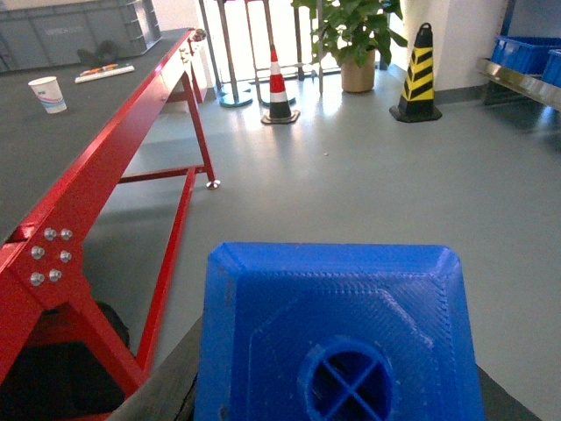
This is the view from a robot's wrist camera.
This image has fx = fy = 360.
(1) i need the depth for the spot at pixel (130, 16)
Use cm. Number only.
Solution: 149
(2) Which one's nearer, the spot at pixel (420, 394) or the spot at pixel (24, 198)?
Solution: spot at pixel (420, 394)
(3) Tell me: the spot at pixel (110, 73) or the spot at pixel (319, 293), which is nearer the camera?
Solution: spot at pixel (319, 293)
